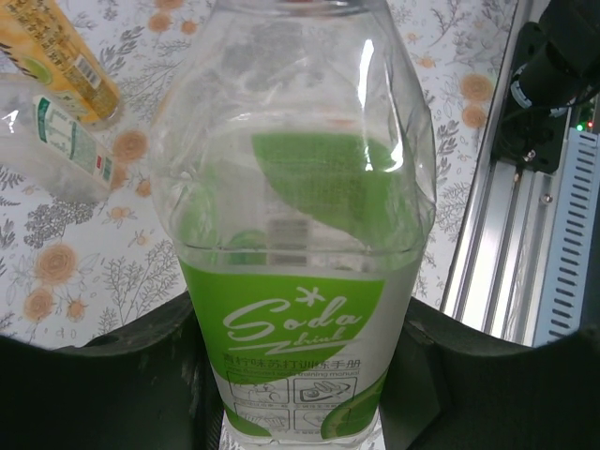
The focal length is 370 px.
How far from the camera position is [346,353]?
83mm

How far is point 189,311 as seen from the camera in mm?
92

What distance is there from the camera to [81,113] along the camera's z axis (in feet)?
1.257

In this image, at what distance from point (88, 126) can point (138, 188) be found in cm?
9.0

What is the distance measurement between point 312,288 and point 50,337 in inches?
15.11

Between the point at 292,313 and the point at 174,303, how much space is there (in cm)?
4.2

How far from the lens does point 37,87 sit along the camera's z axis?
29.5cm

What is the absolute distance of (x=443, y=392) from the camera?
0.217 ft

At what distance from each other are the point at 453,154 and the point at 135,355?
1.370ft

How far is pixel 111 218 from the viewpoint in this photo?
388 millimetres

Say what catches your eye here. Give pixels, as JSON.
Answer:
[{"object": "green bottle", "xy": [295, 234]}]

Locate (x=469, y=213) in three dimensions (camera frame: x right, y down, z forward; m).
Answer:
(0.185, -0.013, 0.391)

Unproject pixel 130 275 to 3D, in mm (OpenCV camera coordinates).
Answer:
(-168, 50, 370)

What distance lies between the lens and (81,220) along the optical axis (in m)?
0.387

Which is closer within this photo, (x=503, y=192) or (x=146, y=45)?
(x=503, y=192)

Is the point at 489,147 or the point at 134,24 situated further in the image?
the point at 134,24

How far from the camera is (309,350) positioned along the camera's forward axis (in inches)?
3.19

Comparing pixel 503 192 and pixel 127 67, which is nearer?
pixel 503 192
